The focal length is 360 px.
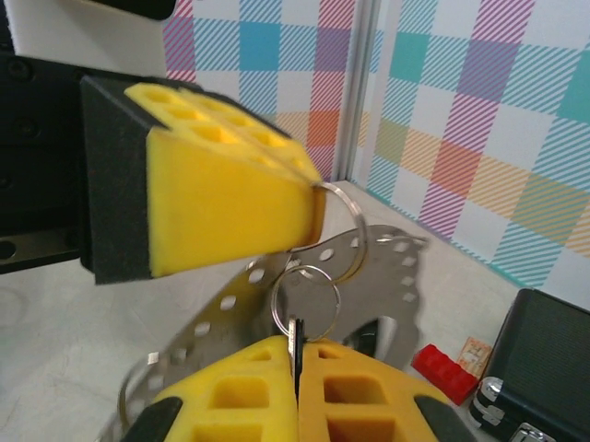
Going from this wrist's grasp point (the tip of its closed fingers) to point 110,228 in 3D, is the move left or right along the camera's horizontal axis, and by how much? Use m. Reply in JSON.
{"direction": "left", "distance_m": 0.049}

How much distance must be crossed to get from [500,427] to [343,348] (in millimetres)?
354

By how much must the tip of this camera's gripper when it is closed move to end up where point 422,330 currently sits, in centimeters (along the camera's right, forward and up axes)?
(17.3, 38.4, -10.8)

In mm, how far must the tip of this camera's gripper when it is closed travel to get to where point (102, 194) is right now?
66

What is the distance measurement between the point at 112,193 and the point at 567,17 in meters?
0.643

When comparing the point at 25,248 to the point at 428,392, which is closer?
the point at 428,392

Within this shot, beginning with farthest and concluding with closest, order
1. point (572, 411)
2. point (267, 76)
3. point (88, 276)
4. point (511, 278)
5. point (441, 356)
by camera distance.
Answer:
point (267, 76), point (511, 278), point (88, 276), point (441, 356), point (572, 411)

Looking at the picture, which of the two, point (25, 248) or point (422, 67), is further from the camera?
point (422, 67)

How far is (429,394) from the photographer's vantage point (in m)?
0.063

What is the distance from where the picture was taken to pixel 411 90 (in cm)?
73.6

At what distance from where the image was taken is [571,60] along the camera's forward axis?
49.6 centimetres

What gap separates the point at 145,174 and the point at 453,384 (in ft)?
1.353

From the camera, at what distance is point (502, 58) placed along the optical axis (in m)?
0.572

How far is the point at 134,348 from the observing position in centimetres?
41.6

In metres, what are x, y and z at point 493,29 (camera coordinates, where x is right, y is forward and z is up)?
(0.325, 0.575, 0.310)

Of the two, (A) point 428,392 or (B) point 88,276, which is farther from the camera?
(B) point 88,276

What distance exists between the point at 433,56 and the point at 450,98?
89mm

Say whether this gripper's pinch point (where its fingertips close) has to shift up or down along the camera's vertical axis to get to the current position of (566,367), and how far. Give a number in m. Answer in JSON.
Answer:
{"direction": "down", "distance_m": 0.109}

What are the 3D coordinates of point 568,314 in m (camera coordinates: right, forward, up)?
(0.328, 0.423, -0.109)

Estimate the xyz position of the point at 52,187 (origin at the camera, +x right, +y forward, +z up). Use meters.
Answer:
(-0.073, 0.110, 0.011)

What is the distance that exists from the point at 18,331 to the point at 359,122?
76.5 cm

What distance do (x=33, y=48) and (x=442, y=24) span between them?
2.343ft

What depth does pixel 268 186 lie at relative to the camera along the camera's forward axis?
0.079 m

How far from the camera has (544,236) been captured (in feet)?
1.849

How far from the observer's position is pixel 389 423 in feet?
0.191

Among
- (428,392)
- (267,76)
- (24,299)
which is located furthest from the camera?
(267,76)

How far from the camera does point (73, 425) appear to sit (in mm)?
335
